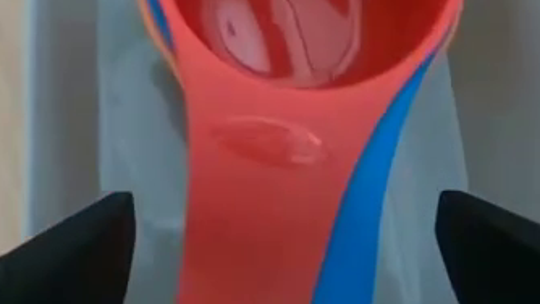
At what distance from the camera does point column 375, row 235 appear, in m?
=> Approximately 0.119 metres
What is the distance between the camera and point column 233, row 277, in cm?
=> Approximately 11.3 centimetres
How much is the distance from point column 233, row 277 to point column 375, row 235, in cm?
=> Approximately 3.3 centimetres
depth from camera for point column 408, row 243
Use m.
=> Approximately 0.174 metres
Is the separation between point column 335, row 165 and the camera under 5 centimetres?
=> Nope
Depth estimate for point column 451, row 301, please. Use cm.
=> Approximately 17.2 centimetres
